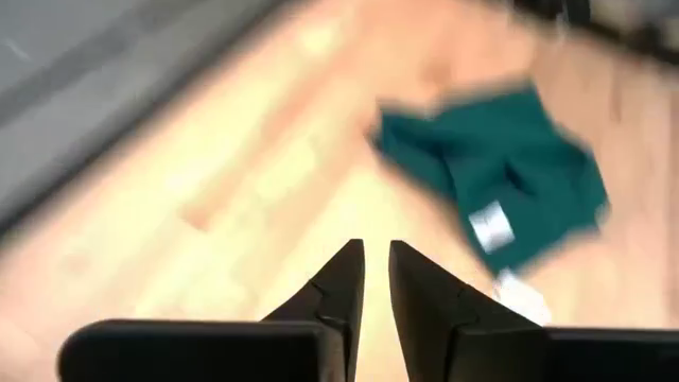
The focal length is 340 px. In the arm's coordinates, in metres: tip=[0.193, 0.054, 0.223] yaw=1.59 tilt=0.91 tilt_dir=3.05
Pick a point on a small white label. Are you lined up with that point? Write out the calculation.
Small white label: pixel (489, 221)
Going straight down, the gripper lands at: (316, 353)
Error right in the picture ≈ 0.188 m
Error up in the picture ≈ 0.137 m
Picture right, in the arm's axes = (cos(yaw), sin(yaw)) = (cos(1.59), sin(1.59)) = (-0.019, 1.000)
Picture up, in the arm's axes = (-sin(yaw), cos(yaw)) = (-1.000, -0.019)
Move = error right * picture right + error up * picture up = 0.188 * (-0.019, 1.000) + 0.137 * (-1.000, -0.019) = (-0.141, 0.185) m
New position = tip + move = (0.193, 0.054) + (-0.141, 0.185) = (0.052, 0.239) m
Length of the move = sqrt((-0.141)^2 + 0.185^2) = 0.233 m
Lined up (within 0.02 m)? 0.233 >= 0.02, so no
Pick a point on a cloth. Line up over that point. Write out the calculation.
Cloth: pixel (486, 153)
Going straight down, the gripper lands at: (316, 353)
Error right in the picture ≈ 0.187 m
Error up in the picture ≈ 0.212 m
Picture right, in the arm's axes = (cos(yaw), sin(yaw)) = (cos(1.59), sin(1.59)) = (-0.019, 1.000)
Picture up, in the arm's axes = (-sin(yaw), cos(yaw)) = (-1.000, -0.019)
Move = error right * picture right + error up * picture up = 0.187 * (-0.019, 1.000) + 0.212 * (-1.000, -0.019) = (-0.216, 0.183) m
New position = tip + move = (0.193, 0.054) + (-0.216, 0.183) = (-0.023, 0.237) m
Length of the move = sqrt((-0.216)^2 + 0.183^2) = 0.283 m
Lined up before the move (within 0.02 m)? 0.283 >= 0.02, so no
